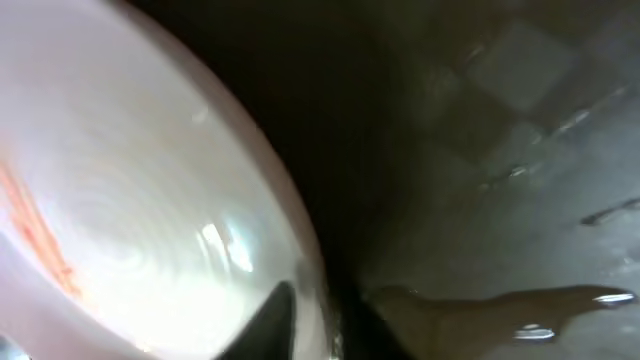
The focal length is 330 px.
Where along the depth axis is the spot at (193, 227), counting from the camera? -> The spot at (193, 227) sits about 10.5 cm away.
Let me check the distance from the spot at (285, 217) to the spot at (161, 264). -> Looks like 6.4 cm.
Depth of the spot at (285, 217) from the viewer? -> 8.7 cm from the camera.
